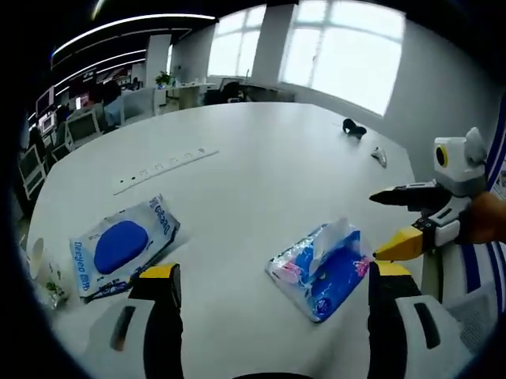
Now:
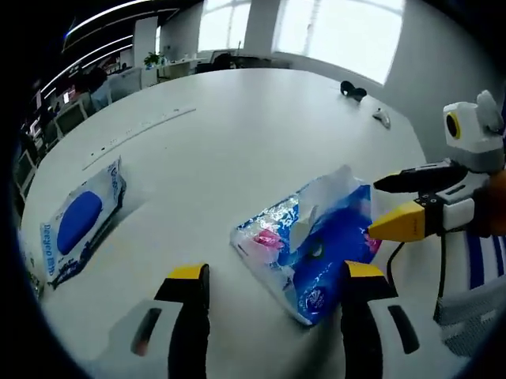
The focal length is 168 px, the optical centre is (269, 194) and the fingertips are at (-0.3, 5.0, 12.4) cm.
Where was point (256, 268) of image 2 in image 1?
[285, 287]
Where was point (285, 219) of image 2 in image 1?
[303, 254]
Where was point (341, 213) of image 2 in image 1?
[339, 251]
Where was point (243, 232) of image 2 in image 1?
[275, 262]
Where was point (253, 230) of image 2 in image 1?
[282, 261]
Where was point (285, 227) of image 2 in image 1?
[303, 260]
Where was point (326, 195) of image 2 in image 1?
[329, 239]
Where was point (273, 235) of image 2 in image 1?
[295, 265]
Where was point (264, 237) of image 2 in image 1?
[290, 265]
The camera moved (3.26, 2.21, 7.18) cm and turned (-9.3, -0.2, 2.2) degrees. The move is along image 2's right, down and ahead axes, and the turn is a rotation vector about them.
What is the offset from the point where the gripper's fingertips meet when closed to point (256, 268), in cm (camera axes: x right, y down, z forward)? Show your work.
In image 1: (285, 287)
Lens distortion: too large to triangulate
Depth ≈ 12.5 cm
Right of the camera ≈ -1.0 cm
Down from the camera ≈ 5.9 cm
Offset = (right, down, depth) - fingertips = (-1.0, 5.9, 12.5) - (-0.3, 5.0, 12.4) = (-0.7, 0.9, 0.1) cm
Between the fingers? yes
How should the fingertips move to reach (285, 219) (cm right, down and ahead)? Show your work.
In image 1: (303, 254)
Lens distortion: too large to triangulate
Depth ≈ 15.6 cm
Right of the camera = (x - centre x) * depth / focal length = (285 - 269) * 15.6 / 168 = 1.5 cm
Down from the camera = (y - centre y) * depth / focal length = (219 - 194) * 15.6 / 168 = 2.3 cm
Offset = (right, down, depth) - fingertips = (1.5, 2.3, 15.6) - (-0.3, 5.0, 12.4) = (1.8, -2.7, 3.2) cm
Between the fingers? no
